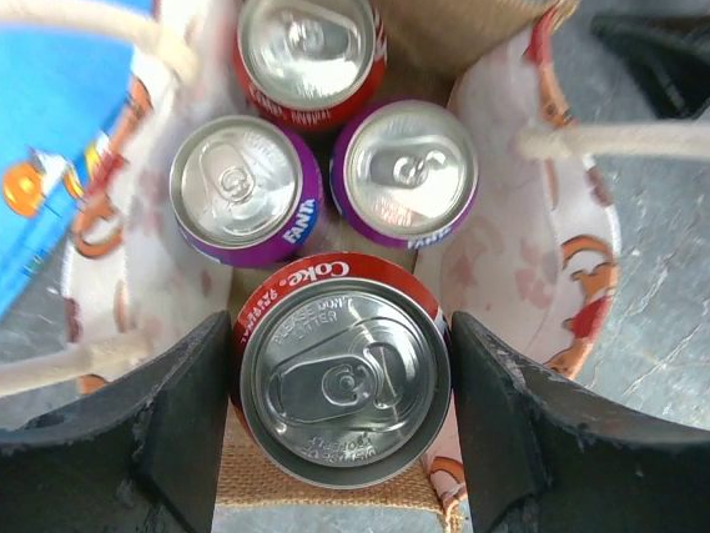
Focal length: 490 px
Question: Of point (4,150) and point (433,207), which one is farther from the camera?
a: point (4,150)
b: point (433,207)
Answer: a: point (4,150)

Question: What's the depth of point (476,528) in this frame?
a: 4.5 in
b: 2.9 in
Answer: a: 4.5 in

Question: From where the camera sits, does point (605,268) lie nearer than point (618,35)?
a: No
b: Yes
Answer: b: Yes

Question: Tell me how far into the scene point (302,365) sits, measured from the camera.
a: 9.4 in
b: 4.9 in
c: 2.5 in
Answer: b: 4.9 in

